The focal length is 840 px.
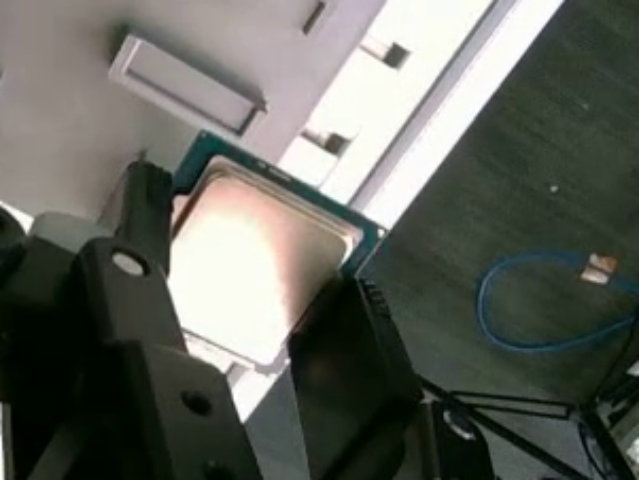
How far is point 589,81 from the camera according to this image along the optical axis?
1.252 m

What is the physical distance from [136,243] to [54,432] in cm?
3.4

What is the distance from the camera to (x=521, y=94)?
125.0cm

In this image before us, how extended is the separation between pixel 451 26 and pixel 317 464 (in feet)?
0.748

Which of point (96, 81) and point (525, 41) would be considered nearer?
point (96, 81)

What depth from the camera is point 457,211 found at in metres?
1.326

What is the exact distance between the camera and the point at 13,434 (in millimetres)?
103

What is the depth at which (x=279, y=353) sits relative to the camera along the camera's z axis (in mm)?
159

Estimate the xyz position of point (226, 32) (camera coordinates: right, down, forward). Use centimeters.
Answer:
(-3.4, -7.4, 30.9)

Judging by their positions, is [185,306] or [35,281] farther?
[185,306]

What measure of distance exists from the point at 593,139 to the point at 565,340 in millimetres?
353

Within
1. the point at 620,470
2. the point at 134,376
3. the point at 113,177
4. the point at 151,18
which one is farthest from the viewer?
the point at 620,470

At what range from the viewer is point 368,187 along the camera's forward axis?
350mm

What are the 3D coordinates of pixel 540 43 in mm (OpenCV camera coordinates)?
(292, -262, 1219)

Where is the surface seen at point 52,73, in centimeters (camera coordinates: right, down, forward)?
(-9.9, -6.2, 30.7)

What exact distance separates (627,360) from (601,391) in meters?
0.124

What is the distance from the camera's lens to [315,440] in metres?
0.139

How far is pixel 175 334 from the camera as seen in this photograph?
0.101 m

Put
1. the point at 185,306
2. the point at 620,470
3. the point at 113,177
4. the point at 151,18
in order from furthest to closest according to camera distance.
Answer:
the point at 620,470
the point at 113,177
the point at 151,18
the point at 185,306

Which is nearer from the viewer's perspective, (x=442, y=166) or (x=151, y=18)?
(x=151, y=18)

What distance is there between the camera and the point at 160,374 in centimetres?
8.7

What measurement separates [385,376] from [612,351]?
143.4 centimetres
